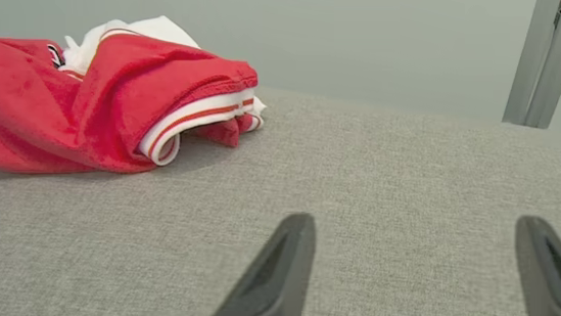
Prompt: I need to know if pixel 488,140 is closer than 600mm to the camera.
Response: yep

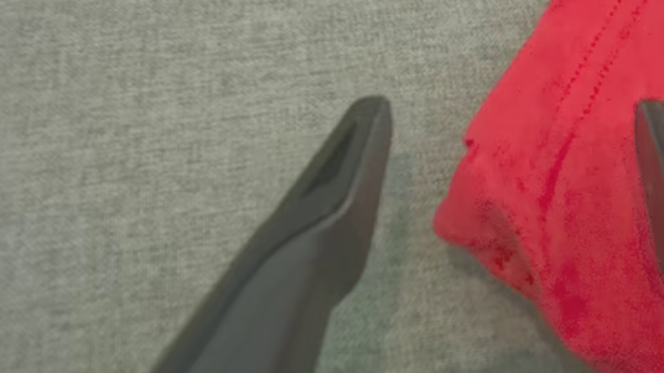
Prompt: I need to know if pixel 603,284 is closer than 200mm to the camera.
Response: yep

